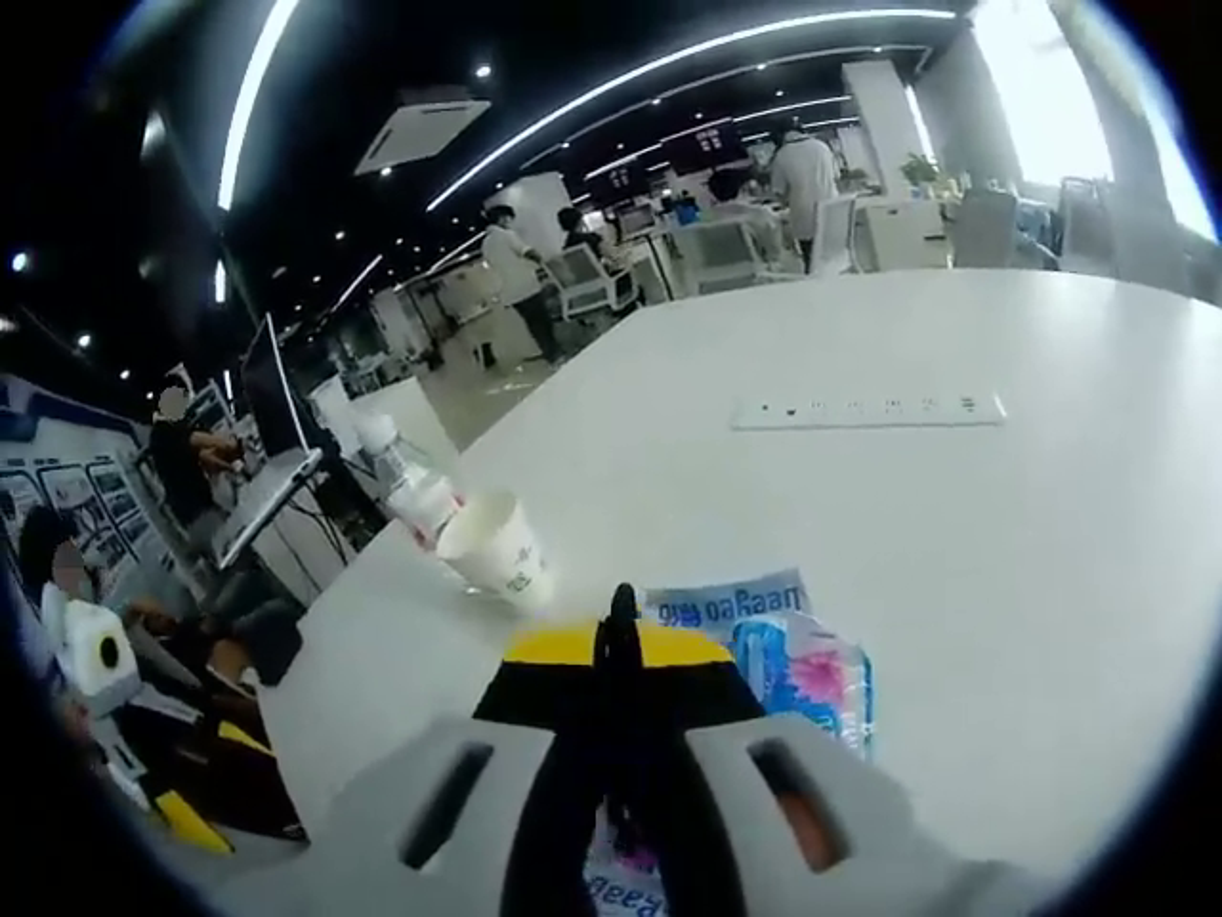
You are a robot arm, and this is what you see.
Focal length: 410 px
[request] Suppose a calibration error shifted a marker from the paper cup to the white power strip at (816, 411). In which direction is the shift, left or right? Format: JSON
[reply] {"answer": "right"}
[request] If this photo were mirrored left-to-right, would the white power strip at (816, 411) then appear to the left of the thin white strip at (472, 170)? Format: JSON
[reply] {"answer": "yes"}
